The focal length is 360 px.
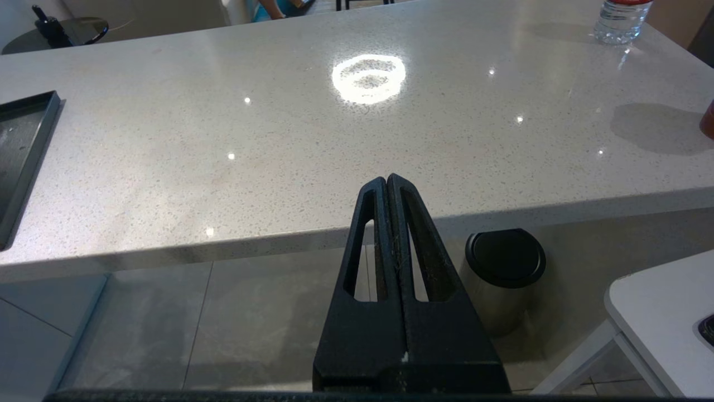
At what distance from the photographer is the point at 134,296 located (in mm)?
1274

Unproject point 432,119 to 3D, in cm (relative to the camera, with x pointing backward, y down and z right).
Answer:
(-49.1, -11.9, 10.4)

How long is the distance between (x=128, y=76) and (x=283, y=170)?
45.0 centimetres

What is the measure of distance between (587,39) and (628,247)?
383mm

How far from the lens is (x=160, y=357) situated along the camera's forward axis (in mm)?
1126

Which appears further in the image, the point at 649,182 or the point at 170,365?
the point at 170,365

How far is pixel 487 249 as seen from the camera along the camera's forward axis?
94.8 centimetres

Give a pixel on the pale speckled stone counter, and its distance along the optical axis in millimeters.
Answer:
(357, 139), 478 millimeters

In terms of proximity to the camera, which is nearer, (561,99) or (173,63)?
(561,99)

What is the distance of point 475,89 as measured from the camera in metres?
0.525

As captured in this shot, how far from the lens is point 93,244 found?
0.405 m

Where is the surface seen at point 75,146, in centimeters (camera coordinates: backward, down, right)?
(-53.6, -9.1, -42.9)

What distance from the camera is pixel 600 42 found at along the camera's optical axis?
0.576m

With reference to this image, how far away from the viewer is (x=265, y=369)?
107.5 cm

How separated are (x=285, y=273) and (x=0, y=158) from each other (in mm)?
867

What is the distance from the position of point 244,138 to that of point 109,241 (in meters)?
0.209

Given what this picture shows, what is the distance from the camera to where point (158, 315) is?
121.9 cm

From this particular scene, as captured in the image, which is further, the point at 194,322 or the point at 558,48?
the point at 194,322
